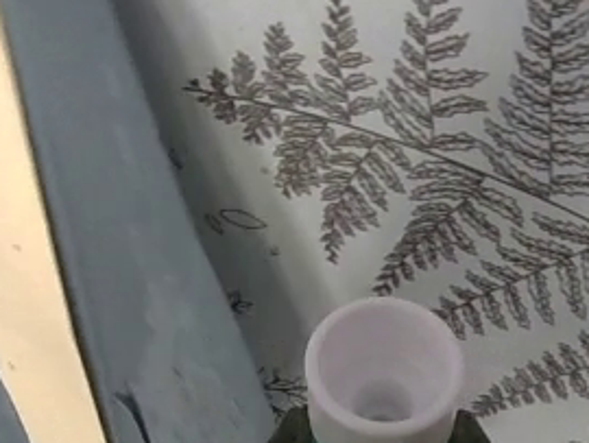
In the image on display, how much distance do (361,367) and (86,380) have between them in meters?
0.11

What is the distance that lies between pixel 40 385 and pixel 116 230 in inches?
2.04

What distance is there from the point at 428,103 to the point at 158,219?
0.06 m

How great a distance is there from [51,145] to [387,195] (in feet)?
0.22

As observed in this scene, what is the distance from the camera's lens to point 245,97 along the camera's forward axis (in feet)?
0.51

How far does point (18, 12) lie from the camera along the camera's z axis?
6.41 inches

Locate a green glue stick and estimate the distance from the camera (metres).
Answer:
(382, 437), 0.099 metres

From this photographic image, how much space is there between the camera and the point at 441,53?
5.43 inches

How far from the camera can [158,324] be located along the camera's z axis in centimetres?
18.5

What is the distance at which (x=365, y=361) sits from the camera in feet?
0.35

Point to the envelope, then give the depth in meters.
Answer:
[112, 262], 0.181 meters

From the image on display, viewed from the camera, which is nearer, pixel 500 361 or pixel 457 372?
pixel 457 372

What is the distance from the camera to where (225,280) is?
174mm

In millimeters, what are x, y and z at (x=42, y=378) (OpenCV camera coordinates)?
(-58, 37, 204)

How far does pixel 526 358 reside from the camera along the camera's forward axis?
15.6 centimetres

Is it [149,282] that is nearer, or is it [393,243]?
[393,243]

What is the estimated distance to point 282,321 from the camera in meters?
0.17

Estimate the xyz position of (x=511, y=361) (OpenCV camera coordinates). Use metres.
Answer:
(0.041, 0.026, 0.157)

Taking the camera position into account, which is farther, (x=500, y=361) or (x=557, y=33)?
(x=500, y=361)
